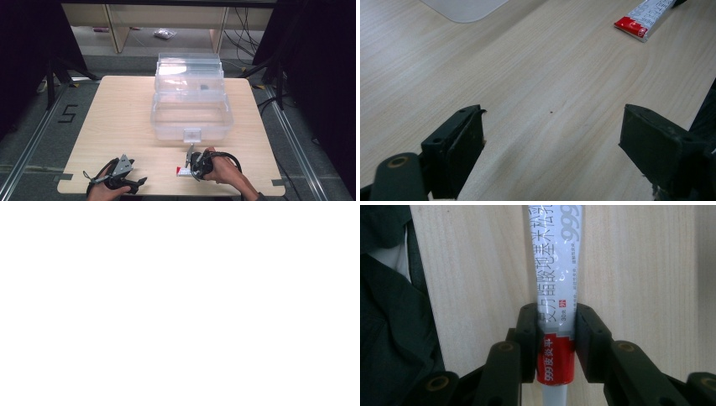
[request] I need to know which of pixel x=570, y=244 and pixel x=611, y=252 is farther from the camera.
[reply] Probably pixel x=611, y=252.
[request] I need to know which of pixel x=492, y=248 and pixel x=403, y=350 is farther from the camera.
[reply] Probably pixel x=403, y=350.
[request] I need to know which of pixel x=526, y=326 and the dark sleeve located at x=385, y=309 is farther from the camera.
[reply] Probably the dark sleeve located at x=385, y=309.
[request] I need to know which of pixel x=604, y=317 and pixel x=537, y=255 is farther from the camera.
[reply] Probably pixel x=604, y=317.
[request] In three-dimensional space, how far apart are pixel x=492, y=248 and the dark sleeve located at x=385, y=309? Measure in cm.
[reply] I'd say 16.2 cm.
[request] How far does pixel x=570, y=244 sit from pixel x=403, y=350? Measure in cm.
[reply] Straight line: 21.5 cm.
